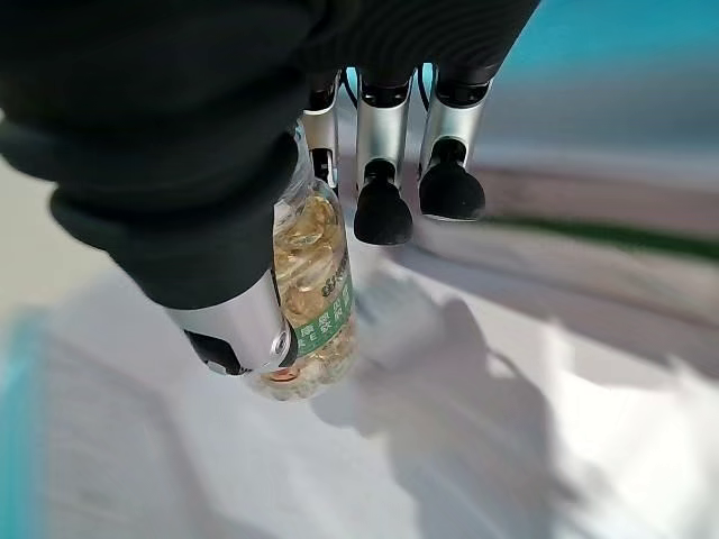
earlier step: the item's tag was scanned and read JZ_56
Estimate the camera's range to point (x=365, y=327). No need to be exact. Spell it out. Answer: twenty-five centimetres
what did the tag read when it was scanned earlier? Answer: JZ_56
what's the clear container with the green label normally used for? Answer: holding drinks
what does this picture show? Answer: a black and silver robotic hand is next to a clear plastic bottle with a green label, over a white surface.
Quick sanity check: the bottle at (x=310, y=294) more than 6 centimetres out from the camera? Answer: yes
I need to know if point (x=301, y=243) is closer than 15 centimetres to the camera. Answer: yes
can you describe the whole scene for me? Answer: a robotic hand with silver fingers and black tips reaches down from the top, with a clear bottle by its thumb. below is a white surface with bright light and dark shadows across it. the background is blurry, with some light blue and a green stripe.
